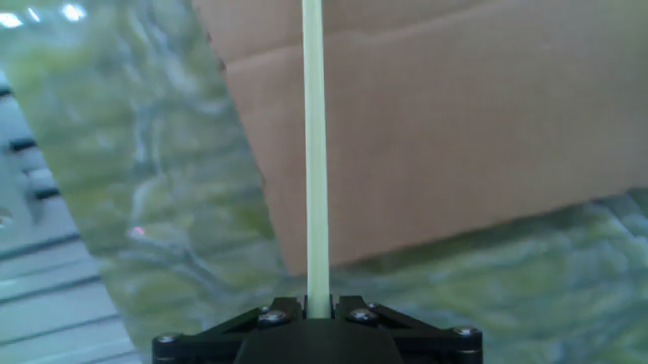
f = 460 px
What's the depth to the spot at pixel column 9, row 332? In inches, please. 16.4 inches
